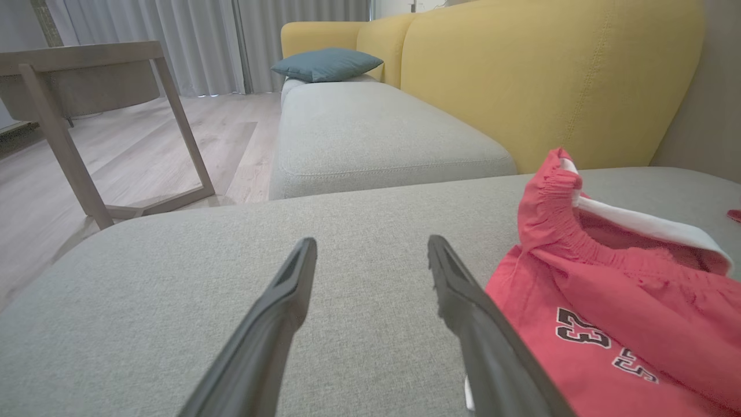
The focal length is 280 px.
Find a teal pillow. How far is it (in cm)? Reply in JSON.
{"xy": [333, 64], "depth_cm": 150.5}
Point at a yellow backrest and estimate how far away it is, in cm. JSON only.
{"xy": [562, 73], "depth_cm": 56.1}
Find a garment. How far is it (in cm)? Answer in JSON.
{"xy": [616, 296], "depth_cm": 17.0}
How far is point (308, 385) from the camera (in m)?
0.176
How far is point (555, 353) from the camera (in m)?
0.172
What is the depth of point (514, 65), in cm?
68.1
